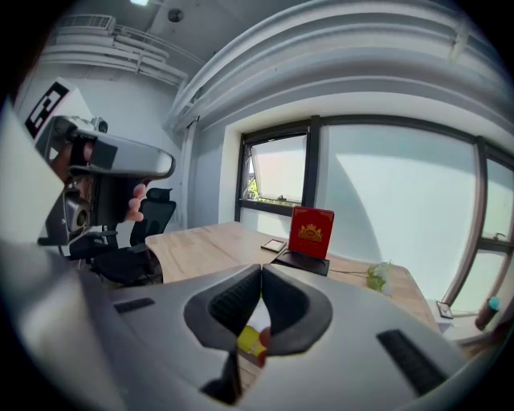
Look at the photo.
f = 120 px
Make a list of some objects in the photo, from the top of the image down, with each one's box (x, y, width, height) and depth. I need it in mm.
- red box: [288, 207, 46, 52]; 467 mm
- small picture frame: [261, 239, 25, 14]; 687 mm
- black display stand: [272, 249, 57, 27]; 378 mm

